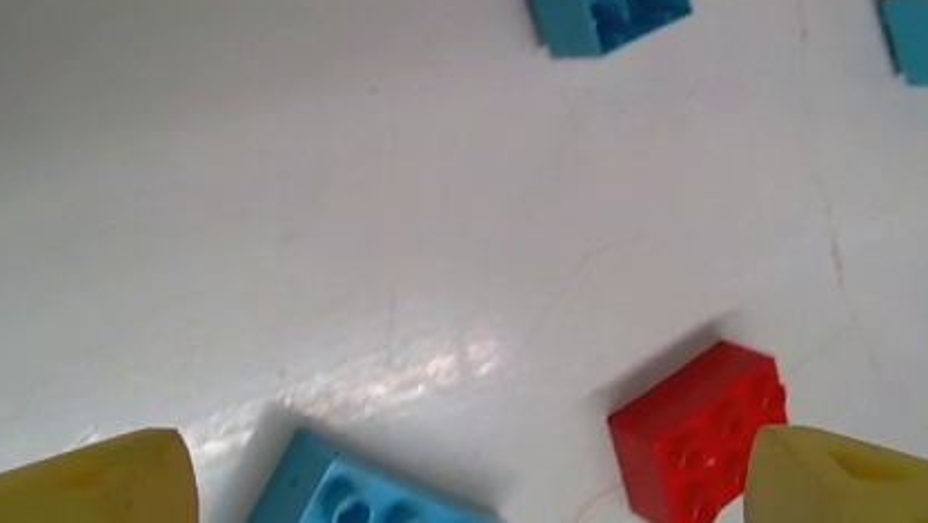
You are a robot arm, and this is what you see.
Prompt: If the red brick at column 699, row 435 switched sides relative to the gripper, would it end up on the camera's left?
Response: Yes.

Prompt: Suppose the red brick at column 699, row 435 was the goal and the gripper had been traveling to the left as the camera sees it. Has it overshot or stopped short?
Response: Overshot.

